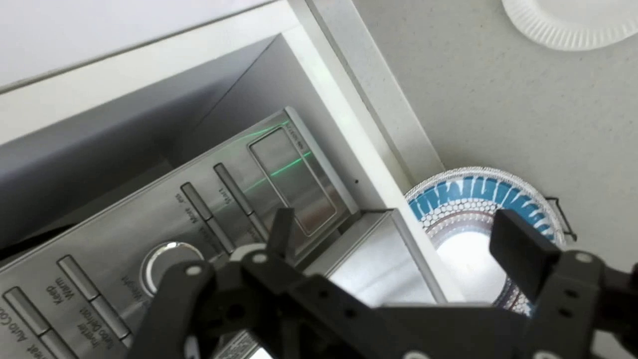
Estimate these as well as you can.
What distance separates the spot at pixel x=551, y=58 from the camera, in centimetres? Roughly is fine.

about 59 centimetres

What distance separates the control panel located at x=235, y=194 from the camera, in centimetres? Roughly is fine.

about 21 centimetres

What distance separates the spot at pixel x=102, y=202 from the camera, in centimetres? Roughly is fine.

about 47 centimetres

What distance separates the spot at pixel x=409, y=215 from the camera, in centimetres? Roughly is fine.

about 27 centimetres

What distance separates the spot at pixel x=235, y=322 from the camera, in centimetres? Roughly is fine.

about 11 centimetres

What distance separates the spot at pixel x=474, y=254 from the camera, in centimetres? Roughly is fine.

about 72 centimetres

